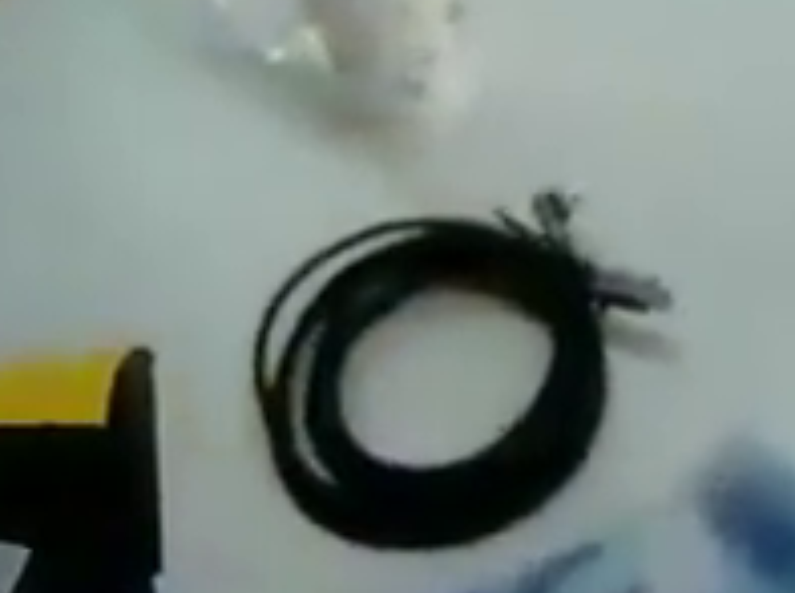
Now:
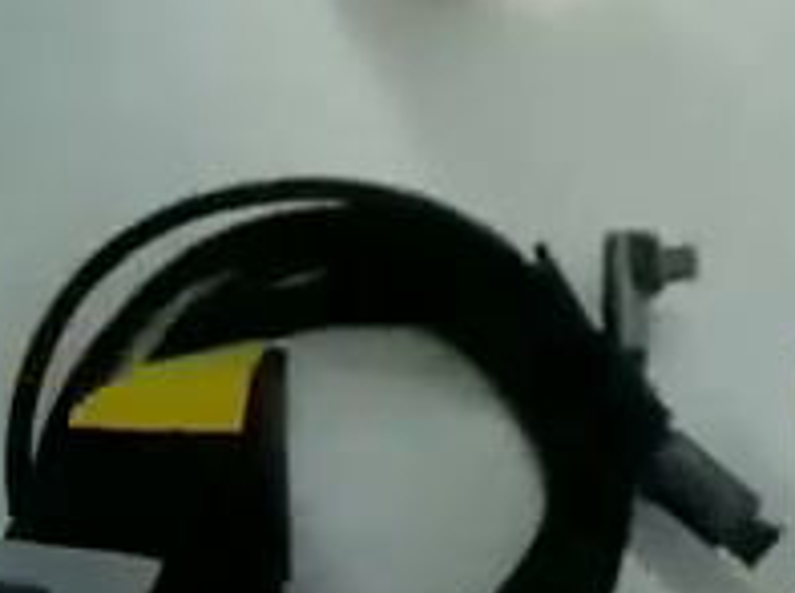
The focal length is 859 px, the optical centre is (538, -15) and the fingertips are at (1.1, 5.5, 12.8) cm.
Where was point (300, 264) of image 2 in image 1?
[369, 277]
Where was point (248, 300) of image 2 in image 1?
[344, 323]
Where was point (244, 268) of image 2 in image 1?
[334, 307]
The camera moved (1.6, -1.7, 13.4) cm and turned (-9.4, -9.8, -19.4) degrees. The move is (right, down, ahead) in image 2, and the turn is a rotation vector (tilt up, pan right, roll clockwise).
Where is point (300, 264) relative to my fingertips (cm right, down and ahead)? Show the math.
Same point in image 1: (369, 277)
Lens distortion: significant, but it mostly cancels in the depth
With the camera's turn undone = (369, 277) rotated by (9.4, 9.8, 19.4) degrees = (460, 80)
Shift in y = 80 - 264 = -184 px
Pixels from centre = 80 - (-15) = 95 px
Depth = (focal length · move down - pixels from centre · move ahead) / shift = (859 · (-1.7) - 95 · 13.4) / (-184) = (-1460.3 - 1273) / (-184) = -2733.3 / (-184) = 14.9 cm
Right of the camera ≈ -4.4 cm
Down from the camera ≈ 5.1 cm
From the fingertips = (right, down, depth) - fingertips = (-4.4, 5.1, 14.9) - (1.1, 5.5, 12.8) = (-5.5, -0.4, 2.1) cm
Would the fingertips close on that exact spot? no
